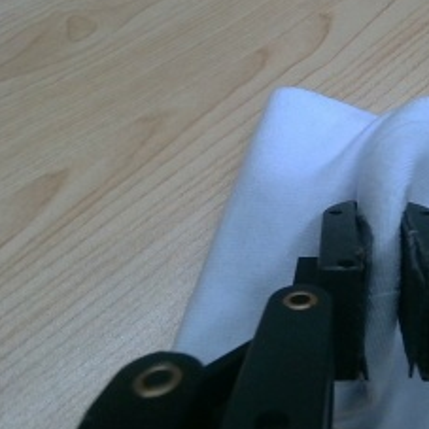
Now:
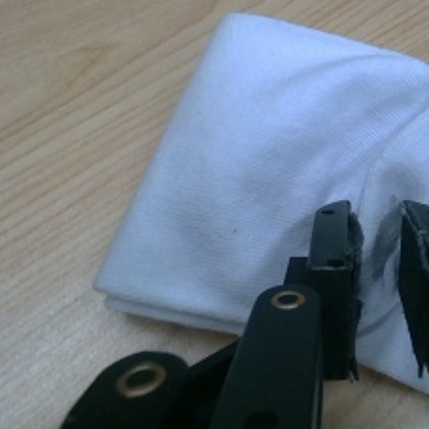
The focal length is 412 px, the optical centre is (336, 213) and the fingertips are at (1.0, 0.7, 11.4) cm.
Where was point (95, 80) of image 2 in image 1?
[154, 150]
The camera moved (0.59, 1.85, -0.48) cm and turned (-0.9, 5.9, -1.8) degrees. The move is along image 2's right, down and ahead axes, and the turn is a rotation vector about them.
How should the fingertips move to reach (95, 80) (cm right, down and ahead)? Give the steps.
Same point in image 1: (154, 150)
Lens distortion: small
Corrected for the turn = (154, 150) rotated by (0.9, -5.9, 1.8) degrees = (102, 133)
Shift in y = 133 - 80 = 53 px
Pixels from centre = 133 - 213 = -80 px
Depth = (focal length · move down - pixels from centre · move ahead) / shift = (412 · 1.85 - (-80) · (-0.48)) / 53 = (762.2 - 38.4) / 53 = 723.8 / 53 = 13.7 cm
Right of the camera = (x - centre x) · depth / focal length = (95 - 336) · 13.7 / 412 = -8.0 cm
Down from the camera = (y - centre y) · depth / focal length = (80 - 213) · 13.7 / 412 = -4.4 cm
From the fingertips = (right, down, depth) - fingertips = (-8.0, -4.4, 13.7) - (1.0, 0.7, 11.4) = (-9.0, -5.1, 2.3) cm
Between the fingers? no
